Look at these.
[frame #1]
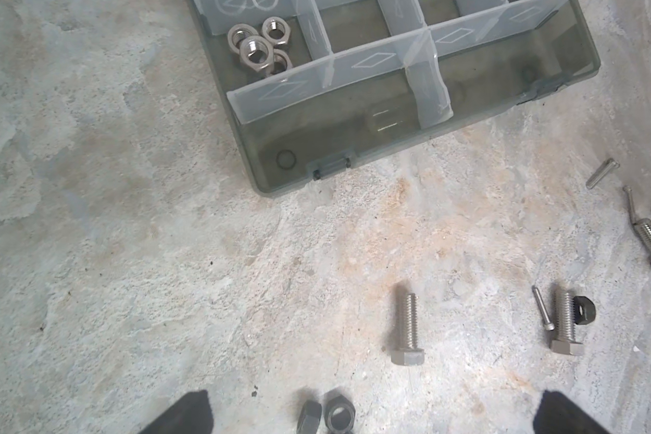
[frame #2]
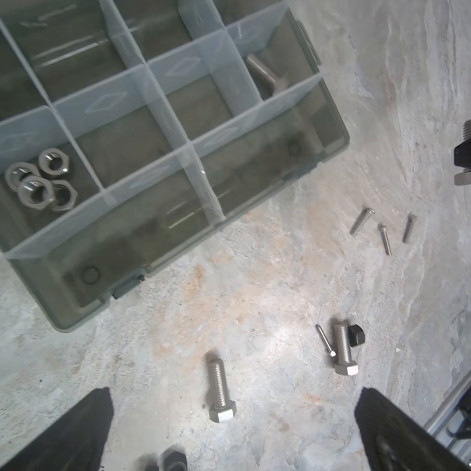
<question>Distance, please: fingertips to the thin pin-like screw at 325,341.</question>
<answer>~23.7 cm</answer>
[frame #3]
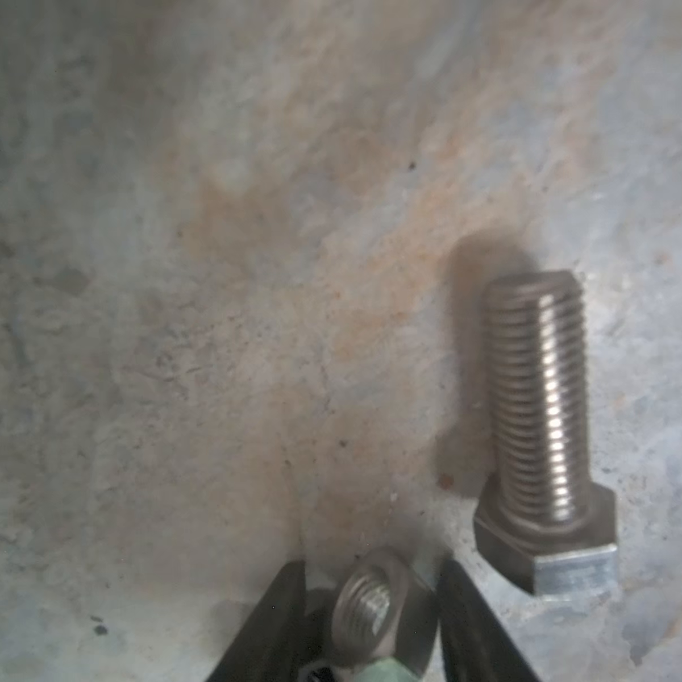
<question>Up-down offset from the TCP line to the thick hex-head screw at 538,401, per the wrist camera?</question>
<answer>Up: 5.3 cm</answer>
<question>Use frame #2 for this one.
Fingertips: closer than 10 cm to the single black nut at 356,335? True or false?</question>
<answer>False</answer>
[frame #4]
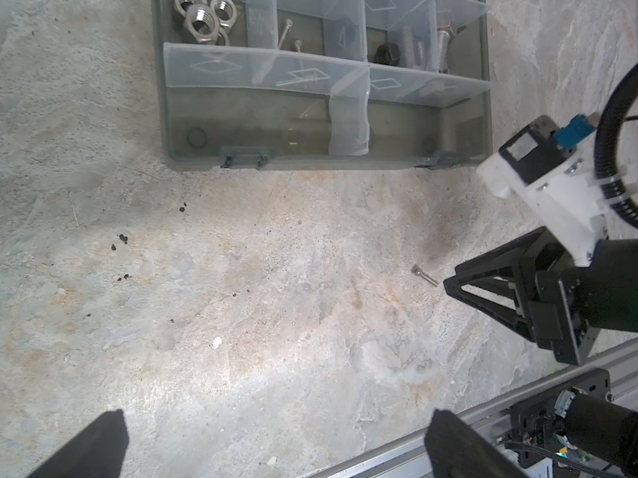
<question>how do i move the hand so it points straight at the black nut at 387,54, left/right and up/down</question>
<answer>Right: 10.7 cm; up: 9.8 cm</answer>
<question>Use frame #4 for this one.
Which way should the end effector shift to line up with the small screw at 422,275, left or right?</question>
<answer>Right</answer>
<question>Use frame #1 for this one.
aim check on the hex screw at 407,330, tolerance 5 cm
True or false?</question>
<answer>False</answer>
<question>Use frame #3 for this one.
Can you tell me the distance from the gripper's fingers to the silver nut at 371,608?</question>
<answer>~1.0 cm</answer>
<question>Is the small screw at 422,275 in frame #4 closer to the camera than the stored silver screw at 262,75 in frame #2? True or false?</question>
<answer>False</answer>
